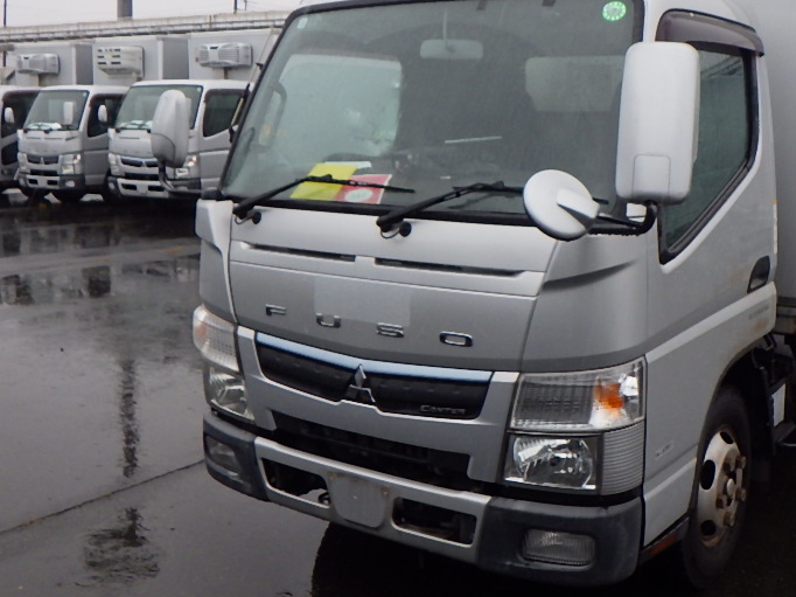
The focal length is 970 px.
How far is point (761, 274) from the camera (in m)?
3.40
